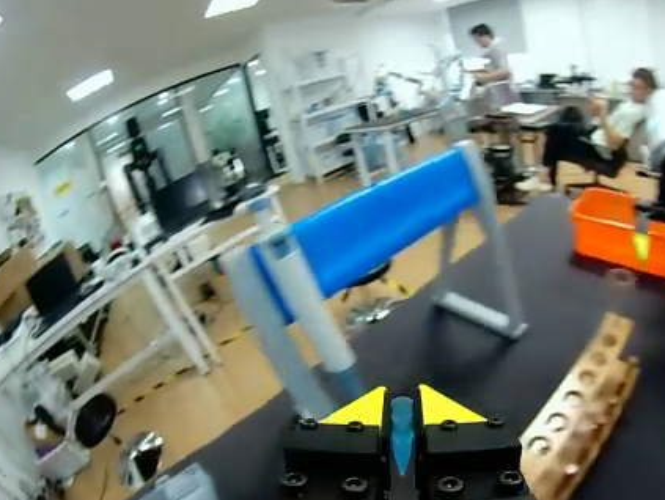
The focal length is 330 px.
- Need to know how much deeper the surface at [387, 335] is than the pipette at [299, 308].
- 0.27 m
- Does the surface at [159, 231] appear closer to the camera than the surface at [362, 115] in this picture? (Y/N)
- Y
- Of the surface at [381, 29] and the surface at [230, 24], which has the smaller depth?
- the surface at [230, 24]
